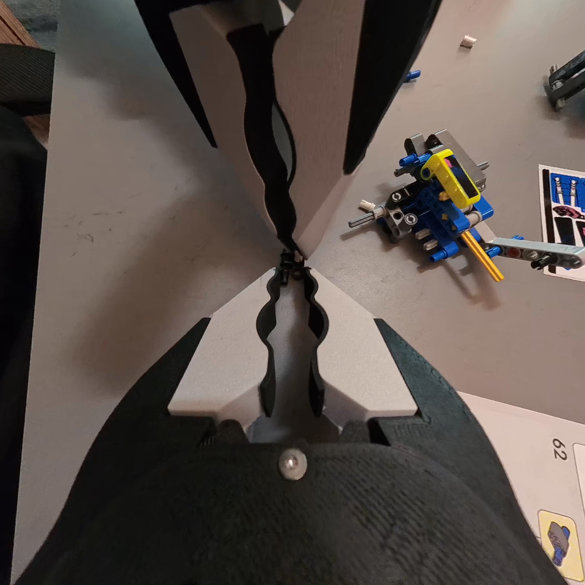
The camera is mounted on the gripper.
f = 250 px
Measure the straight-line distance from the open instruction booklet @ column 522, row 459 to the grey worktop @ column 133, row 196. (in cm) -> 27.8 cm
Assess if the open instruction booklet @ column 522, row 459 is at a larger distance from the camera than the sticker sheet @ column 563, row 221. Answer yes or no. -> No
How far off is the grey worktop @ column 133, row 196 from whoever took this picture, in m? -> 0.172 m
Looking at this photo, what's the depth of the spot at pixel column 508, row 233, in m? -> 0.161 m
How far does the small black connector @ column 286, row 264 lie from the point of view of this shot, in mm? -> 152 mm
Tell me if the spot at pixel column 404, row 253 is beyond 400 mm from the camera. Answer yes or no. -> No
